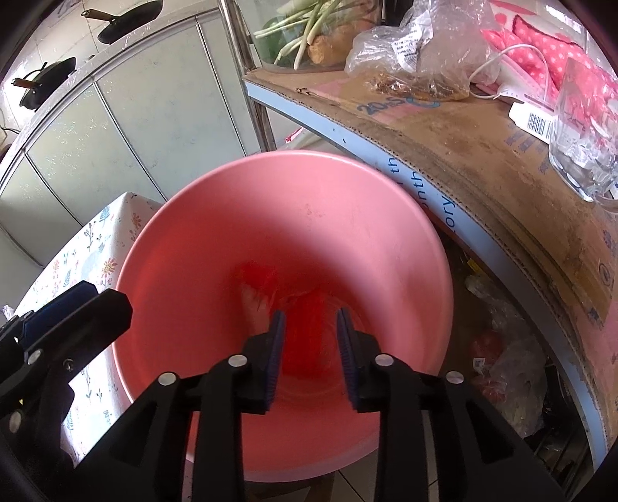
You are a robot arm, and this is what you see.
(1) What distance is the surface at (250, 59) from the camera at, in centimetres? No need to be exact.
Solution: Around 31 centimetres.
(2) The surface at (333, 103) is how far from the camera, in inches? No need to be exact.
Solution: Depth: 7 inches.
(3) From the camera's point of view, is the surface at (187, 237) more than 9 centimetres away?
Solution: yes
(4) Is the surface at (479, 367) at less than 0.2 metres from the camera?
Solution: no
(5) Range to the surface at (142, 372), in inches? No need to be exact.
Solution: Looks like 5 inches.
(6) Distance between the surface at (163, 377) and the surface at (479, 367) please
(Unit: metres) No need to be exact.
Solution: 0.46 metres
